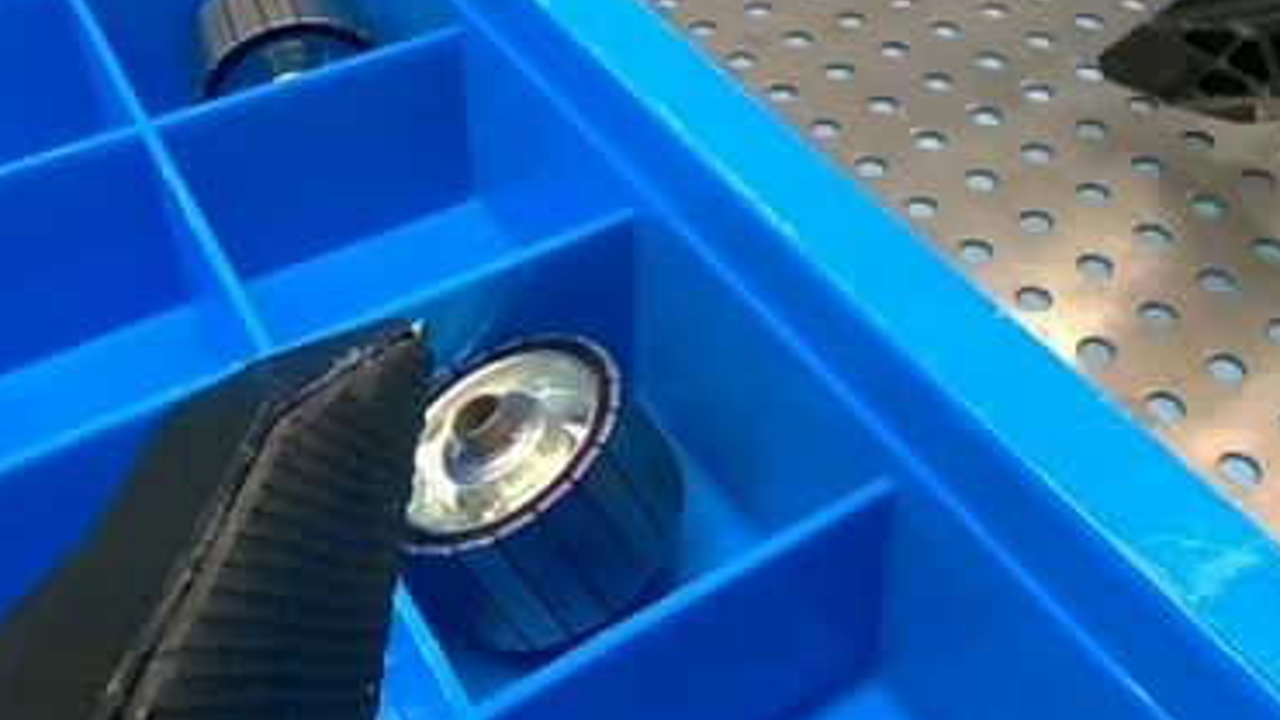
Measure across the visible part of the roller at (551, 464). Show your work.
Physical size ≈ 3.8 cm
Opposite edges: (526, 652), (568, 340)
Apparent size = sqrt((568 - 526)^2 + (652 - 340)^2) = 315 px
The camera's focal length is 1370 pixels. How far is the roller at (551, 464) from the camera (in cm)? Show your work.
Depth = focal length * physical size / apparent size = 1370 * 3.8 / 315 = 16.5 cm
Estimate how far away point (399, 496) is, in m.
0.099
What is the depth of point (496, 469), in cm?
16.3
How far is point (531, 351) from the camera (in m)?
0.178
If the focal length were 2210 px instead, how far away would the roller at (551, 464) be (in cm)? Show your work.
Depth = focal length * physical size / apparent size = 2210 * 3.8 / 315 = 26.7 cm
